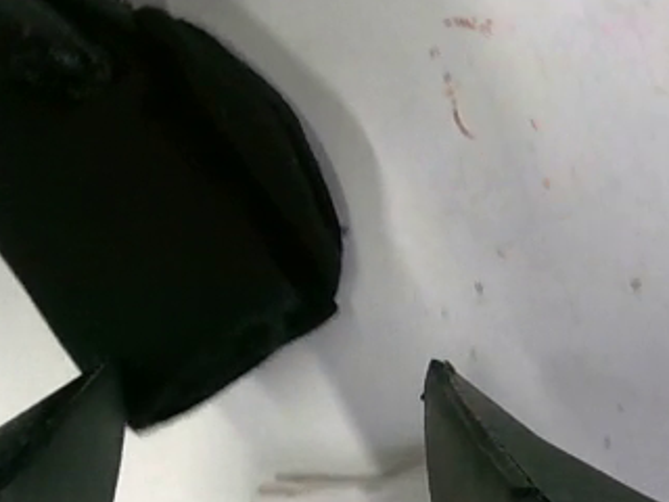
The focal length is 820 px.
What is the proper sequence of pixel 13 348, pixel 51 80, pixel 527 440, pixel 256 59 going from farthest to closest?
pixel 13 348, pixel 256 59, pixel 51 80, pixel 527 440

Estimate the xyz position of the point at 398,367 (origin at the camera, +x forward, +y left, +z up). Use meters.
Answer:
(0.192, -0.015, -0.027)

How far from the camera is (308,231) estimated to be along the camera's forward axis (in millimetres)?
163

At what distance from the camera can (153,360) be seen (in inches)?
6.03

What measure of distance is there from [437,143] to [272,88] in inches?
1.42

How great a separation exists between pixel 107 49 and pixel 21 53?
0.015m

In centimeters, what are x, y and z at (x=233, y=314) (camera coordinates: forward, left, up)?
(15.2, 1.9, -1.2)

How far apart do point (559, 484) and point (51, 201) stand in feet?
0.362

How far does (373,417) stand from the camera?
19.9 centimetres

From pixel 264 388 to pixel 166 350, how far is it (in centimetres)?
5.5

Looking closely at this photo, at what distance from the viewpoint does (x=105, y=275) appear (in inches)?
6.16

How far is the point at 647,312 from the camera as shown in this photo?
0.172 m

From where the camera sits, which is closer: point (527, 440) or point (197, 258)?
point (527, 440)

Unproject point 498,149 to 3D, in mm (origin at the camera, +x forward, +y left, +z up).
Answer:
(167, -33, 20)

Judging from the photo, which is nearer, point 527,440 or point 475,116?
point 527,440

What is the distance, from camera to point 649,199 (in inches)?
6.43

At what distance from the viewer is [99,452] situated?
0.131m

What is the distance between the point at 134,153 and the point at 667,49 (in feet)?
0.327

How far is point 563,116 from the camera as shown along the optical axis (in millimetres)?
161

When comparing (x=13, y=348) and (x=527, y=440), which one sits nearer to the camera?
(x=527, y=440)

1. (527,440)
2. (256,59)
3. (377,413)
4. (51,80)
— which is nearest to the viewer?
(527,440)

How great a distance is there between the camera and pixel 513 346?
183 millimetres

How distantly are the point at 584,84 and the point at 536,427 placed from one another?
78 mm
